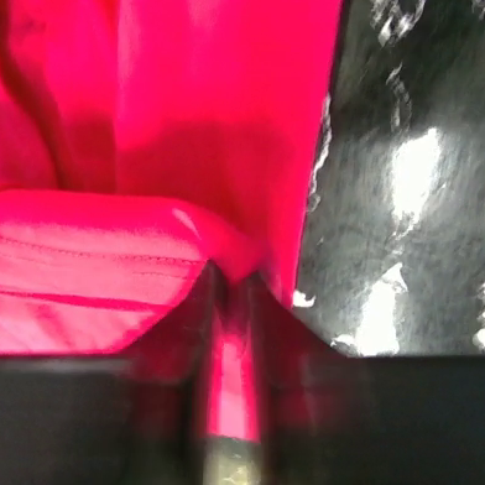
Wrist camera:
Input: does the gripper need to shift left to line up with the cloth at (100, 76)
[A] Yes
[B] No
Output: [A] Yes
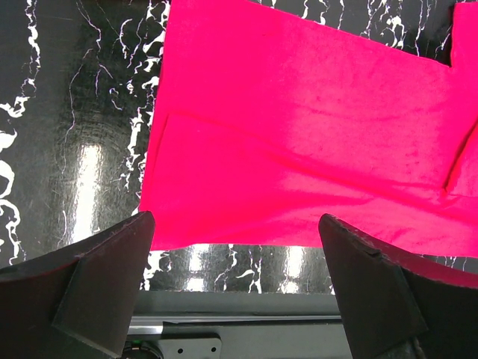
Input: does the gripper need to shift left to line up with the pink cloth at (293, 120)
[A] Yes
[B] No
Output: [B] No
